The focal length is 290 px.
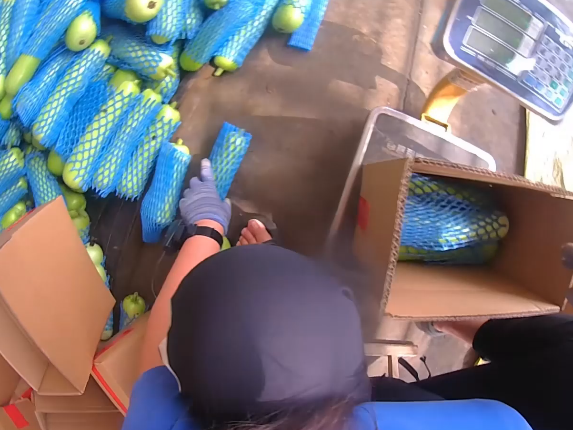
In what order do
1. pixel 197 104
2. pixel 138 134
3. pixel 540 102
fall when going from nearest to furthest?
pixel 540 102
pixel 138 134
pixel 197 104

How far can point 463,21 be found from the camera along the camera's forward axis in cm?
25.3

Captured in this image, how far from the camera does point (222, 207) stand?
55.3cm

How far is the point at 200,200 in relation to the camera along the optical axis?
21.06 inches

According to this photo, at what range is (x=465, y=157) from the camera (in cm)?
50.3

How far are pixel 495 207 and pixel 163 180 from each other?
654 millimetres

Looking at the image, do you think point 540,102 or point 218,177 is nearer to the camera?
point 540,102

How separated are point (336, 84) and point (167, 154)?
1.268ft

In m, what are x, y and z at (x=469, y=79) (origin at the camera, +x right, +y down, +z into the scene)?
(0.313, -0.248, 0.401)

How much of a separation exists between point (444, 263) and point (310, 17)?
1.977 feet

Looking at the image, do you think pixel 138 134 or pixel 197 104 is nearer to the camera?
pixel 138 134

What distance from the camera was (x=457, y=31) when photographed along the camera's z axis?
0.27m

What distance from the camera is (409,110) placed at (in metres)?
0.59

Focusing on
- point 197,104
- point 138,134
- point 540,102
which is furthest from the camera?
point 197,104

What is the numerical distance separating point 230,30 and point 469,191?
57.2 cm

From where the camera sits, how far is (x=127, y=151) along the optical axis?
54.9cm

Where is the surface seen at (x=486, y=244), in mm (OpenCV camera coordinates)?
(345, 47, 419)

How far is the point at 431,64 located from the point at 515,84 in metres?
0.34

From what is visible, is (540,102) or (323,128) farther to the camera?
(323,128)

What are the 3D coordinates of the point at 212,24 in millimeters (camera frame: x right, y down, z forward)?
(-166, -394, 500)

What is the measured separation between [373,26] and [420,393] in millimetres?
753

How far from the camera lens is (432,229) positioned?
38.7 cm

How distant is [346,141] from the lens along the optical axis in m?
0.60
